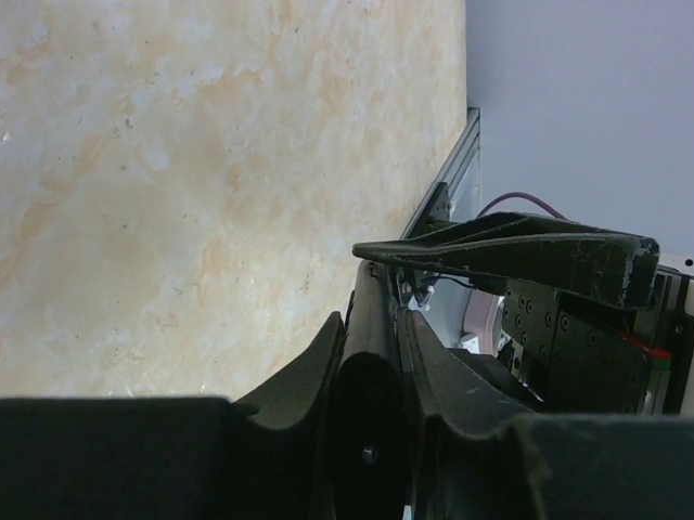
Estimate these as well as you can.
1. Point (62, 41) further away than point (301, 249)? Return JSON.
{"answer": false}
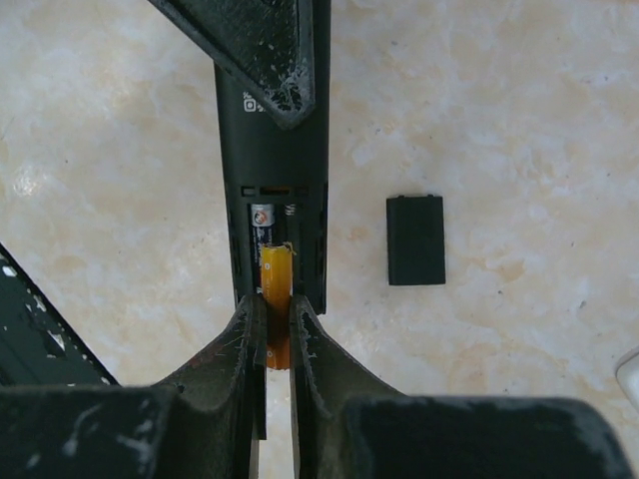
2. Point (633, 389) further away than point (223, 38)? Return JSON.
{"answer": true}
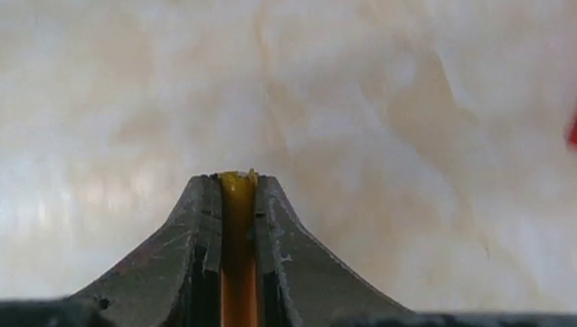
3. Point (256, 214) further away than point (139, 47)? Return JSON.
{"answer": false}
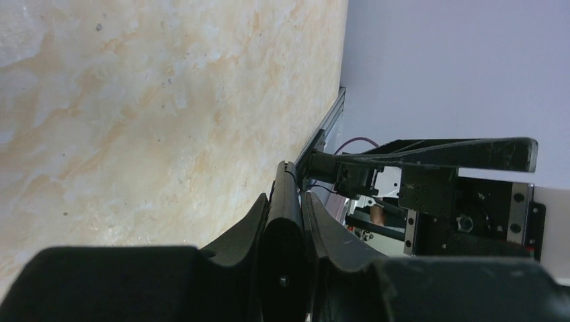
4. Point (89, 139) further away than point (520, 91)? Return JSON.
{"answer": false}
